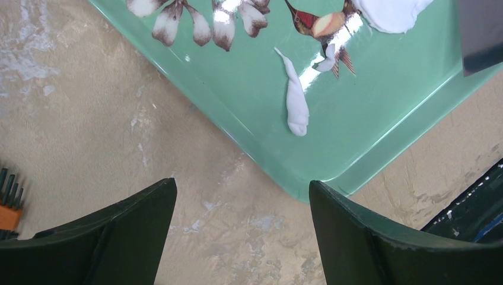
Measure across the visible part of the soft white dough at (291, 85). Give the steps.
Actual size ≈ 6.0 cm
Edges: (287, 58), (301, 136)
Size in pixels = √((301 − 287)² + (136 − 58)²) = 79 px
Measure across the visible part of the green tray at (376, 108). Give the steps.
Actual size ≈ 13.4 cm
Edges: (295, 29), (295, 198)
Size in pixels = 198 − 29 = 169 px
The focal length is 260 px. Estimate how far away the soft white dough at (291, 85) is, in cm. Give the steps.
Depth = focal length × actual size / size in pixels = 260 × 6.0 / 79 = 19.7 cm
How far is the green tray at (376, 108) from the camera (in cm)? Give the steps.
Depth = focal length × actual size / size in pixels = 260 × 13.4 / 169 = 20.6 cm
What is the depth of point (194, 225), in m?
0.216
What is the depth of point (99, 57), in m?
0.159
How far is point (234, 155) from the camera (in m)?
0.201
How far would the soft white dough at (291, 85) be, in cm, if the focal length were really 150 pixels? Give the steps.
Depth = focal length × actual size / size in pixels = 150 × 6.0 / 79 = 11.4 cm
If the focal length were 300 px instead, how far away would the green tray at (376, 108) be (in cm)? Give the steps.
Depth = focal length × actual size / size in pixels = 300 × 13.4 / 169 = 23.8 cm
